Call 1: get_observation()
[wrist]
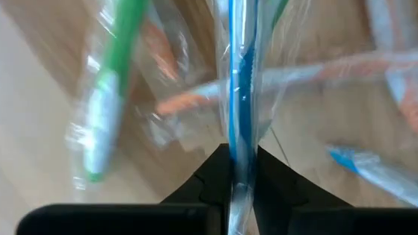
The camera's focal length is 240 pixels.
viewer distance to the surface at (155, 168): 15 cm
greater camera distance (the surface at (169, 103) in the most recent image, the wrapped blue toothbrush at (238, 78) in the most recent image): The surface at (169, 103) in the most recent image
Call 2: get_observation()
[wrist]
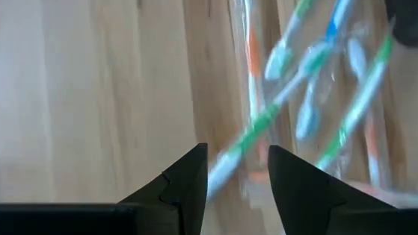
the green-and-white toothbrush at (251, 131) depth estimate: 22 cm
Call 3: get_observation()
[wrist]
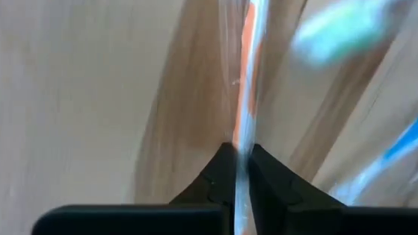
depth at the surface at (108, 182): 11 cm
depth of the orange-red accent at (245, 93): 10 cm
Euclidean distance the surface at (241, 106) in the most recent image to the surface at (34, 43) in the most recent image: 8 cm
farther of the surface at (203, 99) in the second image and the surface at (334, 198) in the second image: The surface at (203, 99) in the second image
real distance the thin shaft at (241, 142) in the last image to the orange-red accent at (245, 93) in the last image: 2 cm
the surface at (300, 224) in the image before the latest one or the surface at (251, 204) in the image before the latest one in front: The surface at (300, 224) in the image before the latest one
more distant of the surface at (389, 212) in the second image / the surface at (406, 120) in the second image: The surface at (406, 120) in the second image
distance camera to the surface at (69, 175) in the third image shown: 10 cm
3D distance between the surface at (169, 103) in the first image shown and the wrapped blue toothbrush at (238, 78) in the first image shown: 6 cm
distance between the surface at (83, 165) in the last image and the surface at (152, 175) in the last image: 3 cm
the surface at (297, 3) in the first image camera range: 11 cm
